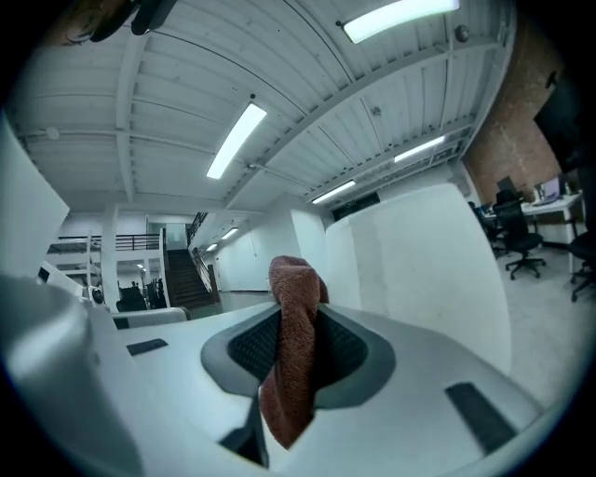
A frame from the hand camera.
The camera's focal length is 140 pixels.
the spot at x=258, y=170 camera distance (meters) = 2.26
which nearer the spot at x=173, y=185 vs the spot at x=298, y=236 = spot at x=173, y=185
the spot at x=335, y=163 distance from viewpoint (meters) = 2.84
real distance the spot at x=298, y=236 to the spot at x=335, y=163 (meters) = 1.90
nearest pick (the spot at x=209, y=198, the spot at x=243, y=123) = spot at x=243, y=123
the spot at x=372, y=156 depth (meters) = 2.77
